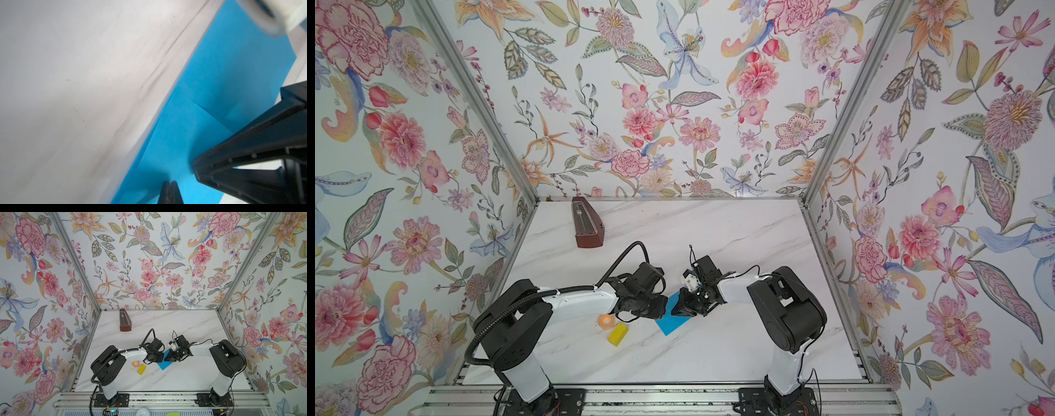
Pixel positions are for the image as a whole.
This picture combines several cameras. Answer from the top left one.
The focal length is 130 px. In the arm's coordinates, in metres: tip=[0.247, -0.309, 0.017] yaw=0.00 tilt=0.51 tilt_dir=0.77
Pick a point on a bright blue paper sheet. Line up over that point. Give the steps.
Bright blue paper sheet: at (228, 71)
Going straight down, the gripper lands at: (164, 183)
Error right in the image: about 0.056 m
Error up in the image: about 0.083 m
Image right, in the arm's axes = (cos(yaw), sin(yaw)) = (cos(0.00), sin(0.00)) = (1.000, 0.000)
Image up, in the arm's axes = (-sin(yaw), cos(yaw)) = (0.000, 1.000)
Move = error right * image right + error up * image up = 0.056 * (1.000, 0.000) + 0.083 * (0.000, 1.000) = (0.056, 0.083) m
Target = tip + move = (0.247, -0.309) + (0.056, 0.083) = (0.303, -0.226) m
Distance to move = sqrt(0.056^2 + 0.083^2) = 0.100 m
Lined up before moving (within 0.02 m)? 0.100 >= 0.02, so no
